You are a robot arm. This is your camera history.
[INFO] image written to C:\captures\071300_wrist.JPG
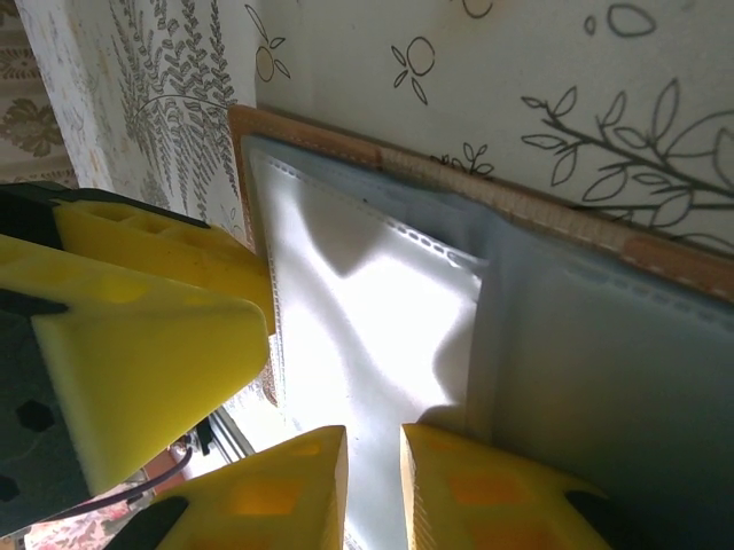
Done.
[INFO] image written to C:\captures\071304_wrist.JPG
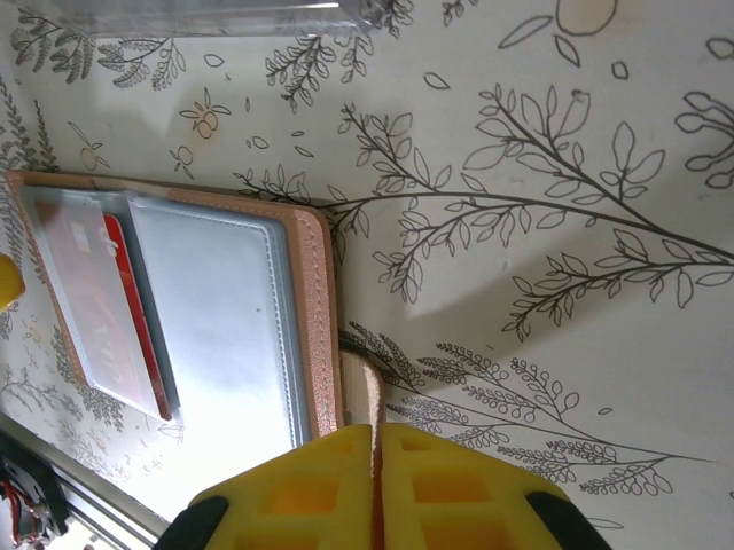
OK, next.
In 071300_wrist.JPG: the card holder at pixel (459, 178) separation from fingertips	57 millimetres
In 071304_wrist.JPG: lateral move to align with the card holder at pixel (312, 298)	Left by 16 millimetres
